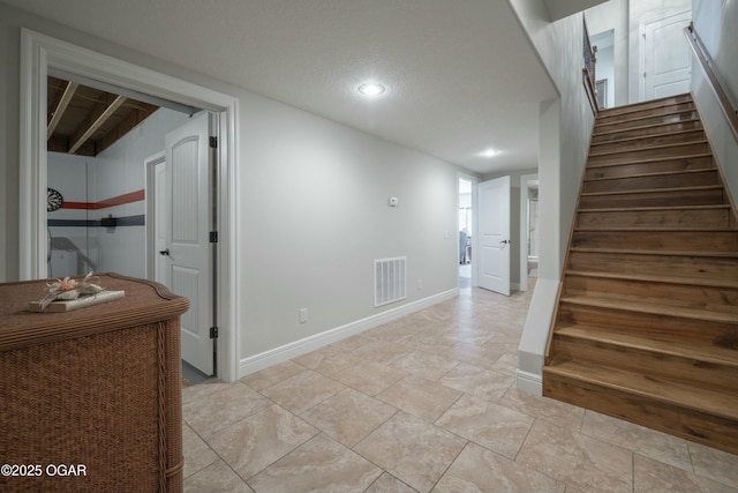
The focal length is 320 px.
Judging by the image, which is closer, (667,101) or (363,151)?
(363,151)

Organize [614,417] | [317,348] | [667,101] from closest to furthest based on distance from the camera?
[614,417], [317,348], [667,101]

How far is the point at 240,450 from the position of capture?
62.6 inches

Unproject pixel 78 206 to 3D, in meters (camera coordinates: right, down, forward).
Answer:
(-4.67, -0.65, 5.18)

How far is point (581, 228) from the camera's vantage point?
297cm

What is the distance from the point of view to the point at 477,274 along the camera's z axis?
582cm

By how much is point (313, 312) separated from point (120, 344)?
7.28 ft

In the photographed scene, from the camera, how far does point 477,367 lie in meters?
2.50

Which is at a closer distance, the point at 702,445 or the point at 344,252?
the point at 702,445

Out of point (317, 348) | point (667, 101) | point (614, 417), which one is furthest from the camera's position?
point (667, 101)

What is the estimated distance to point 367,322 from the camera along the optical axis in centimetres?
344

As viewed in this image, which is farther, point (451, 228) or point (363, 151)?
point (451, 228)

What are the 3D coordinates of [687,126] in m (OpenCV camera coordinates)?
(3.61, -1.36, 3.65)

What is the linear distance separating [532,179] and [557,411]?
4.37 m

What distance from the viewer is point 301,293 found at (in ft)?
9.16

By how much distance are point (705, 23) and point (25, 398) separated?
5261 millimetres

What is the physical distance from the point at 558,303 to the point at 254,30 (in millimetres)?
2625

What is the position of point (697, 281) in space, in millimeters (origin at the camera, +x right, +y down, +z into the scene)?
(2170, 229, 2131)

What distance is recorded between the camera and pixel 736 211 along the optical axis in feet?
7.84

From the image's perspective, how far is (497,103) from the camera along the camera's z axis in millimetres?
2637

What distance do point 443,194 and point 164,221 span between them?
3.56 metres

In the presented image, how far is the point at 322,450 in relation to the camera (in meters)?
1.58

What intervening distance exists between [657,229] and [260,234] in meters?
3.15
